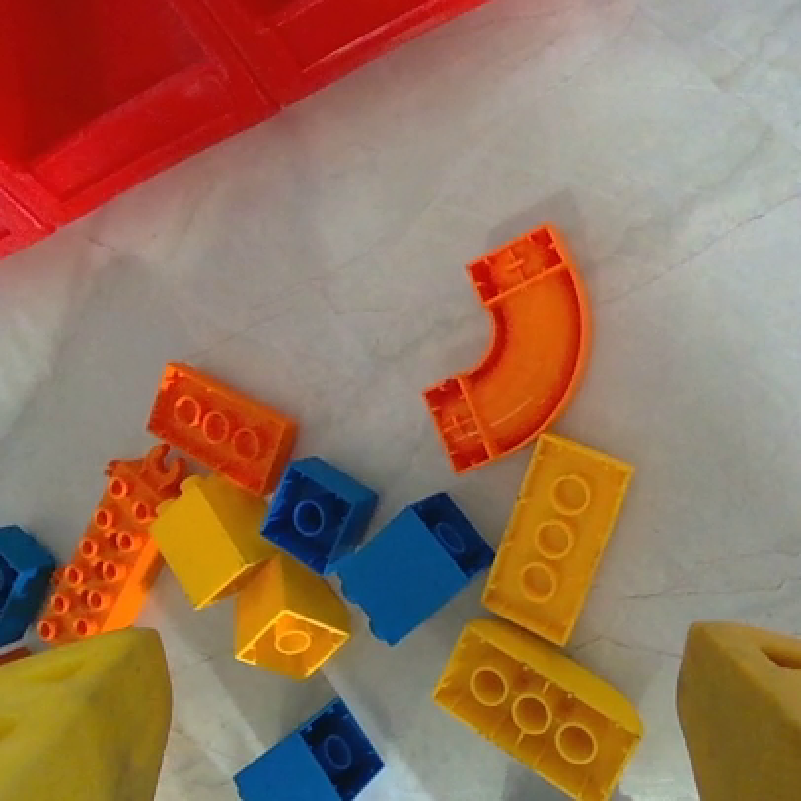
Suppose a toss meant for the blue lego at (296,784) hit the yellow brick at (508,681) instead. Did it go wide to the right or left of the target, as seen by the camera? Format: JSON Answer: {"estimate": "right"}
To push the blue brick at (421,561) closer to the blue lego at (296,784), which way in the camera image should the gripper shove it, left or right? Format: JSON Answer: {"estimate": "left"}
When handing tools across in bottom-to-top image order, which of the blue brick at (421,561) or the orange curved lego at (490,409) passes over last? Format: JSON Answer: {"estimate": "the orange curved lego"}
